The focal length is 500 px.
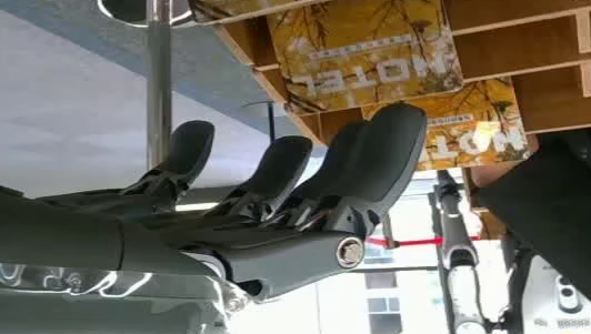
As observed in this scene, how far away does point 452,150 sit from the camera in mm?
239

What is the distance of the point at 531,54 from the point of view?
0.674ft

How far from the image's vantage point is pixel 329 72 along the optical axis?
7.64 inches

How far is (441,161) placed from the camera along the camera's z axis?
0.24m

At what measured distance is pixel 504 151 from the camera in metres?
0.24
